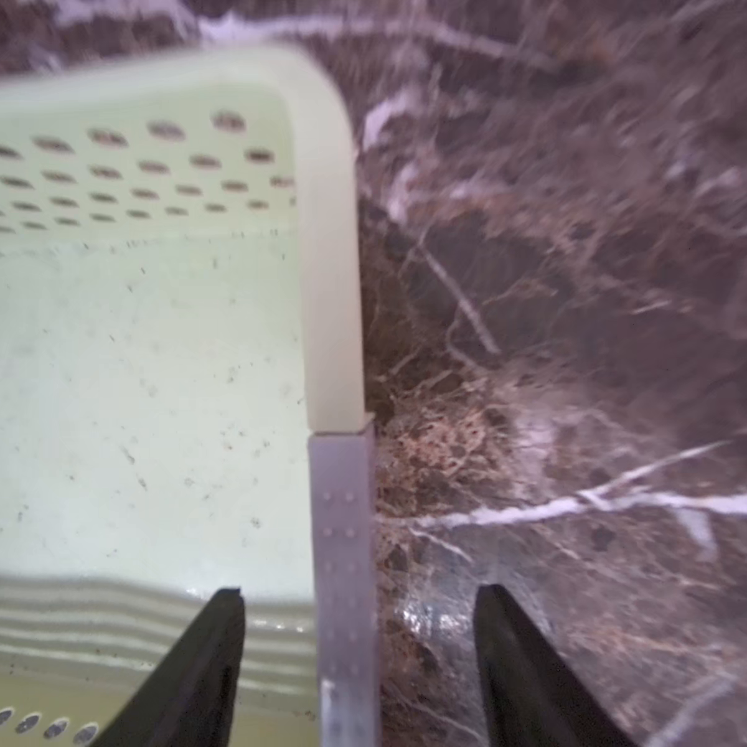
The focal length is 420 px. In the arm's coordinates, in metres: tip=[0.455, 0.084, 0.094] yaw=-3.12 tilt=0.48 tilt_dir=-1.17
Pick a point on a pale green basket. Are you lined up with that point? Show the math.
Pale green basket: at (70, 401)
Going straight down, the gripper lands at: (356, 613)
Gap right in the picture: about -0.142 m
Gap up in the picture: about 0.037 m
Picture right, in the arm's axes = (cos(yaw), sin(yaw)) = (cos(-3.12), sin(-3.12)) = (-1.000, -0.022)
Picture up, in the arm's axes = (-sin(yaw), cos(yaw)) = (0.022, -1.000)
Move = gap right * picture right + gap up * picture up = -0.142 * (-1.000, -0.022) + 0.037 * (0.022, -1.000) = (0.143, -0.034) m
Target = tip + move = (0.455, 0.084) + (0.143, -0.034) = (0.598, 0.050) m
Distance to move = sqrt(0.143^2 + (-0.034)^2) = 0.147 m
Lined up (within 0.02 m)? 0.147 >= 0.02, so no
